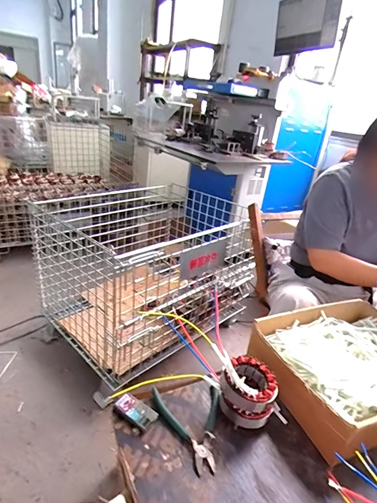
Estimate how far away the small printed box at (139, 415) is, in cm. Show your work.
Opposite edges: (118, 399), (152, 424)
True span across the line of sight ≈ 6.7 cm
Apparent span = √((152 − 118)² + (424 − 399)²) = 42 px
Focal length ≈ 310 px
Distance from the camera = focal length × true span / apparent span = 310 × 6.7 / 42 = 49.5 cm
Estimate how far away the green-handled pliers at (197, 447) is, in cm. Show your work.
Opposite edges: (213, 386), (213, 475)
True span across the line of sight ≈ 14.0 cm
Apparent span = 475 − 386 = 89 px
Distance from the camera = focal length × true span / apparent span = 310 × 14.0 / 89 = 48.8 cm
